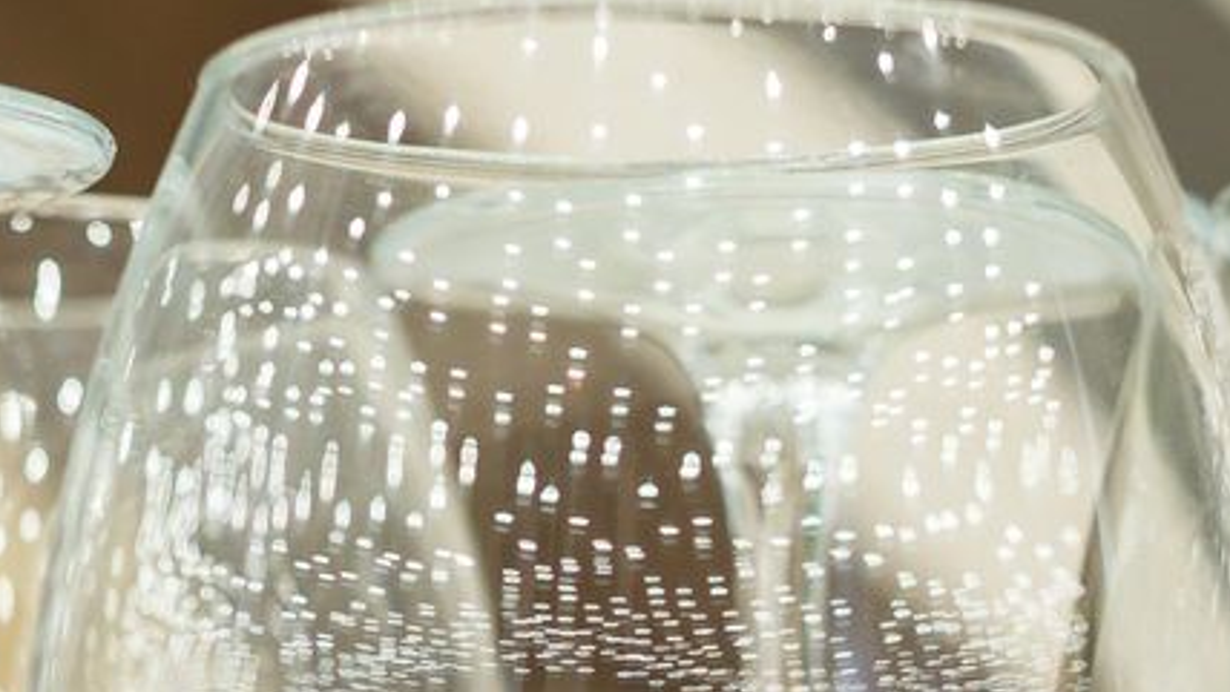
How far does the camera sit from the glass rim at pixel [694, 12]?
A: 49.7cm
B: 31.4cm
A: 49.7cm
